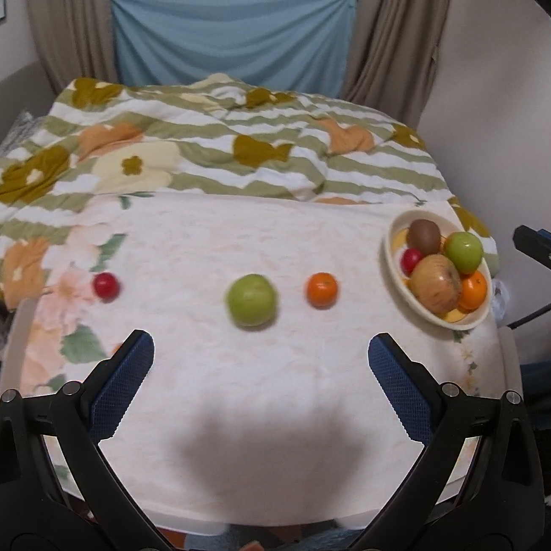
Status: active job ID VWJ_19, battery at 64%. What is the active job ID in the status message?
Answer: VWJ_19
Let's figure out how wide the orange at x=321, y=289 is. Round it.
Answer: 0.04 m
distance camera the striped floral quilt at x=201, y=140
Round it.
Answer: 0.73 m
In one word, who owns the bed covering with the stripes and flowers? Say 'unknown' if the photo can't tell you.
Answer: Unknown
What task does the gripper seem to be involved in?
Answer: Sorting or picking up fruit
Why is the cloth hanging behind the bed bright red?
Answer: The cloth hanging behind the bed is not red; it is light blue.
